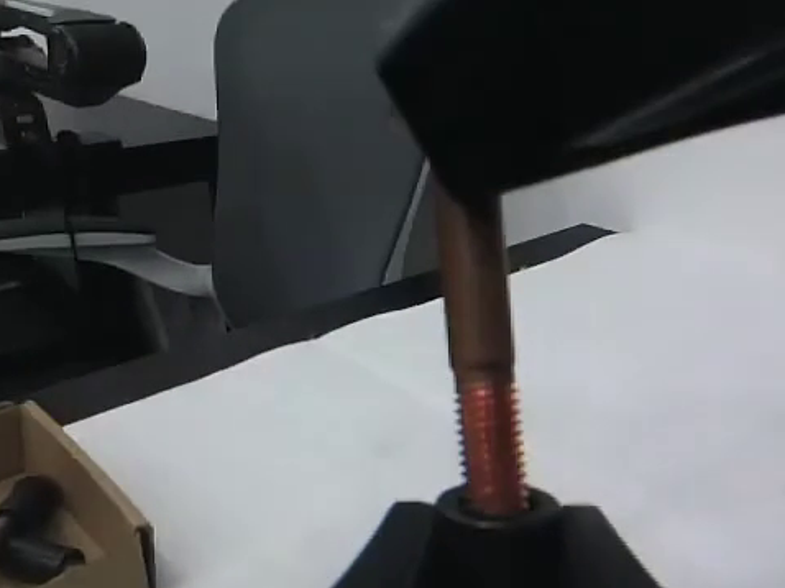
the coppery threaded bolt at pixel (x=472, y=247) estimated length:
40mm.
